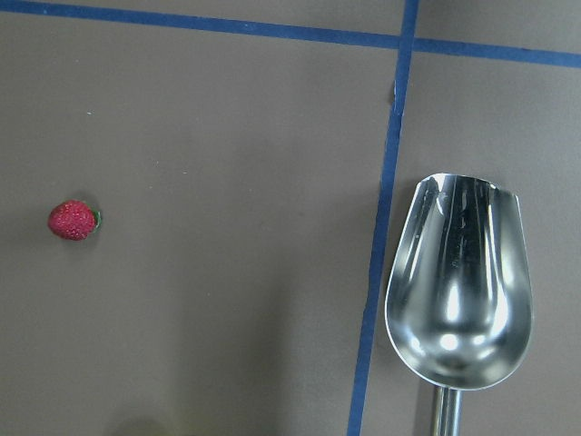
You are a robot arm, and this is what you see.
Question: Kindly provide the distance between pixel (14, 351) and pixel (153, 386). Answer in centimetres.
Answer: 12.0

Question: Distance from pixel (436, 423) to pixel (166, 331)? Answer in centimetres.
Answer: 21.9

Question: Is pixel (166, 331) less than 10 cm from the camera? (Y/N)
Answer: N

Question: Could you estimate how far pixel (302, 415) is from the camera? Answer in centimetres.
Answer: 32.9

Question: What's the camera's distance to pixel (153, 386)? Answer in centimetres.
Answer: 33.7

